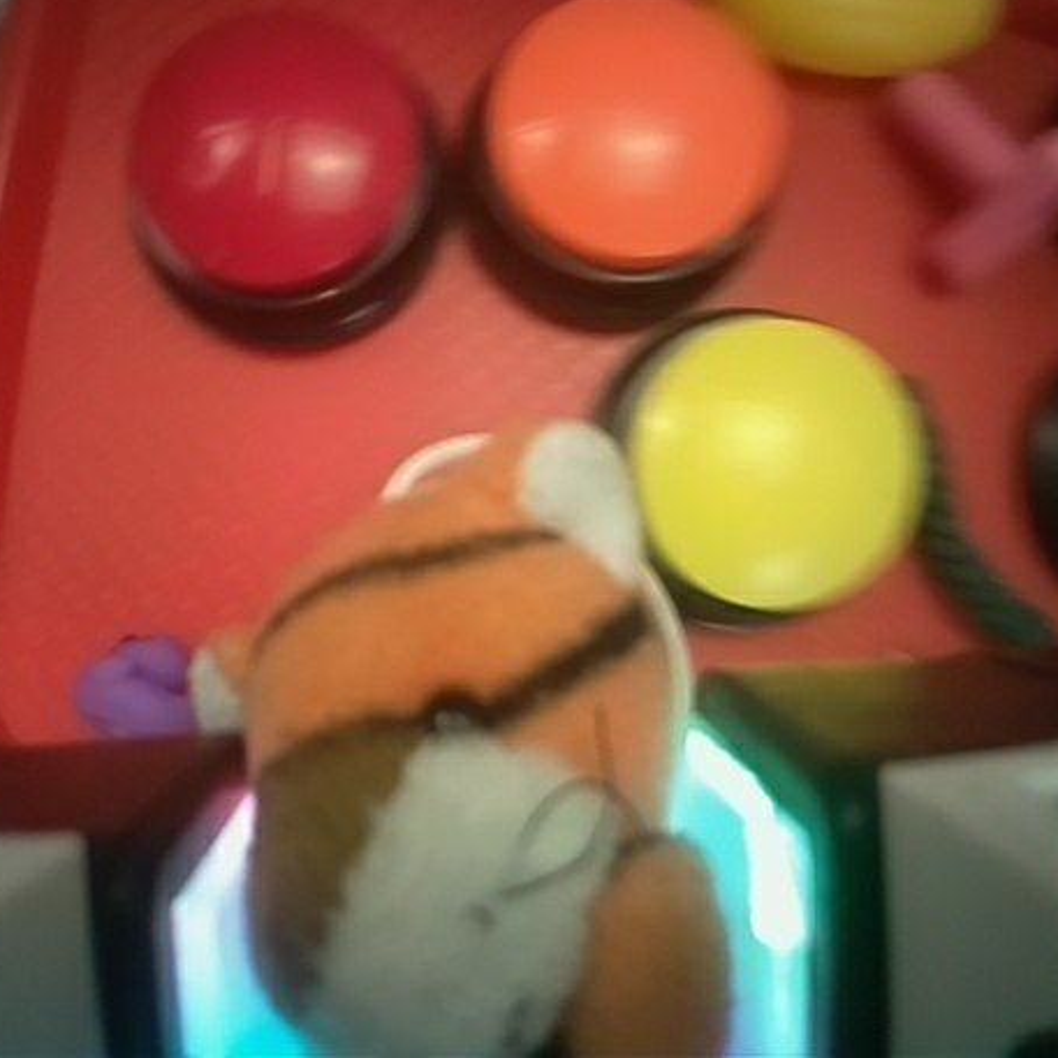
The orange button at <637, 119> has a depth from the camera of 17.5 centimetres.
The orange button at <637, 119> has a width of 6.9 centimetres.
